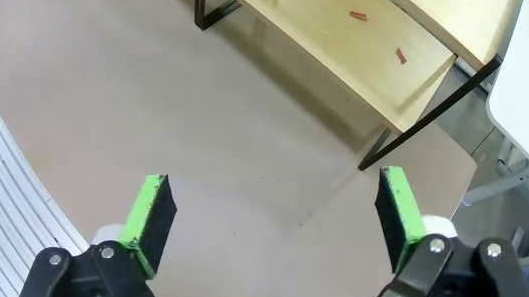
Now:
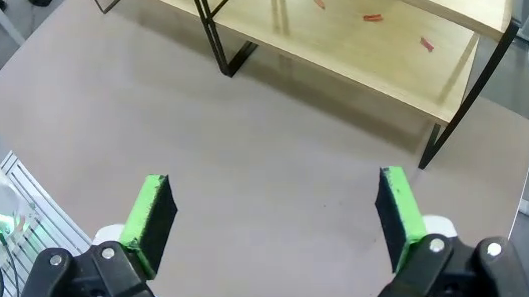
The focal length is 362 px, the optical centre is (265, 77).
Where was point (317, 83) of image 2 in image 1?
[283, 61]
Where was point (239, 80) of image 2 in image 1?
[211, 37]
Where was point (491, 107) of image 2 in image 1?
[440, 134]
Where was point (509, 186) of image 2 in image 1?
[436, 212]
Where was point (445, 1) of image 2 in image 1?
[440, 19]
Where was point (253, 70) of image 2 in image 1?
[227, 31]
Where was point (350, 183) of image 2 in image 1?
[289, 164]
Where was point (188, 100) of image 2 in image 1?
[155, 40]
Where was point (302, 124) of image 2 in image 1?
[258, 95]
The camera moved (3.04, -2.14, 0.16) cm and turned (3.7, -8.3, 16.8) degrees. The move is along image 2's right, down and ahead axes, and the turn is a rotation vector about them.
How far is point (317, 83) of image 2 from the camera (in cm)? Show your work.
Same point in image 1: (283, 61)
Lens distortion: small
Without the rotation = (283, 61) rotated by (-3.7, 8.3, -16.8) degrees = (333, 72)
Disparity in x = 333 - 317 = 16 px
Pixels from centre = 333 - 265 = 68 px
Depth = (focal length * move right - pixels from centre * move ahead) / disparity = (362 * 3.04 - 68 * 0.16) / 16 = (1100.48 - 10.88) / 16 = 1089.6 / 16 = 68.1 cm
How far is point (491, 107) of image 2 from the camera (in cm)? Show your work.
Same point in image 1: (440, 134)
Lens distortion: too large to triangulate
Depth by eye ≈ 59.4 cm
